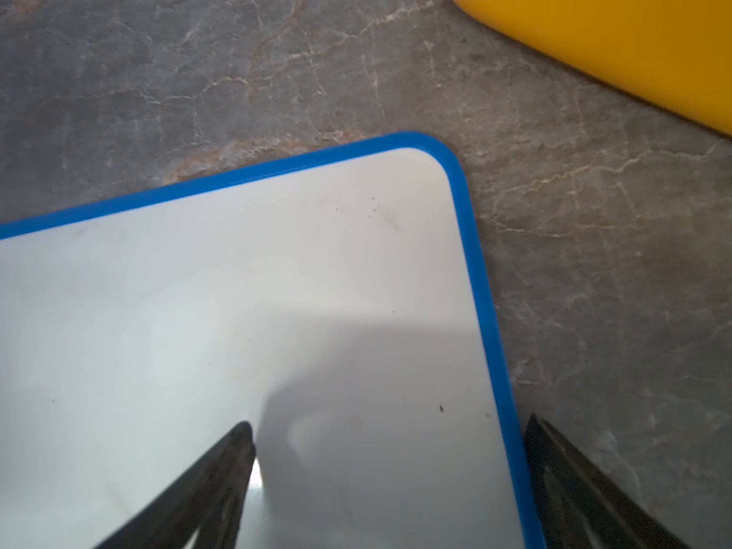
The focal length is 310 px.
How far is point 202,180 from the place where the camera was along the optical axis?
12.2cm

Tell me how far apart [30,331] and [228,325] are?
77 millimetres

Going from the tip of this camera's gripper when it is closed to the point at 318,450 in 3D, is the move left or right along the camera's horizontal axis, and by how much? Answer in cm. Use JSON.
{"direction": "left", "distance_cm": 2.3}

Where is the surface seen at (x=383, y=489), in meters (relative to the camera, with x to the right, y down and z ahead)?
(0.006, 0.064, 0.100)

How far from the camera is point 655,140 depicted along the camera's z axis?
0.323 ft

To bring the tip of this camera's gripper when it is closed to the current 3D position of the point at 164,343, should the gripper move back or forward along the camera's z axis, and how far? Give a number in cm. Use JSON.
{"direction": "forward", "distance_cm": 2.0}

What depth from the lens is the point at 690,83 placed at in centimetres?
8.1

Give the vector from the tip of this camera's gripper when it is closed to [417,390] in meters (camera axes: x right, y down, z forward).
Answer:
(0.010, -0.013, 0.006)

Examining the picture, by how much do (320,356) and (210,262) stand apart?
52mm

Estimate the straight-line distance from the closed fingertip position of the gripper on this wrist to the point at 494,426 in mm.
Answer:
34

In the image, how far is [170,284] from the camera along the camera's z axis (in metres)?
0.119

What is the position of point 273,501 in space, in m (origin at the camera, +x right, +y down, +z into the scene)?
(-0.030, 0.069, 0.105)

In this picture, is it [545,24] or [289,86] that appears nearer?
[545,24]

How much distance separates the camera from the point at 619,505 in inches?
2.52

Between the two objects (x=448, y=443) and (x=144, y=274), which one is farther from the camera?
(x=144, y=274)

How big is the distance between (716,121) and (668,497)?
4.27 inches

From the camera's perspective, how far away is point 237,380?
0.111m

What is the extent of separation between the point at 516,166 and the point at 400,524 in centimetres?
11.7

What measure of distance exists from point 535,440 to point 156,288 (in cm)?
13.8

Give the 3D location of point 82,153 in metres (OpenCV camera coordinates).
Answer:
(-0.114, -0.046, 0.132)

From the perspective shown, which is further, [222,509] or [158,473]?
[158,473]

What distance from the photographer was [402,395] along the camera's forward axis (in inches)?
4.03

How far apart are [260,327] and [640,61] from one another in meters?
0.144

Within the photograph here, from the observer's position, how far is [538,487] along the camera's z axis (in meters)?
0.090

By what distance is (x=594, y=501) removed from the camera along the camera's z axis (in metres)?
0.068
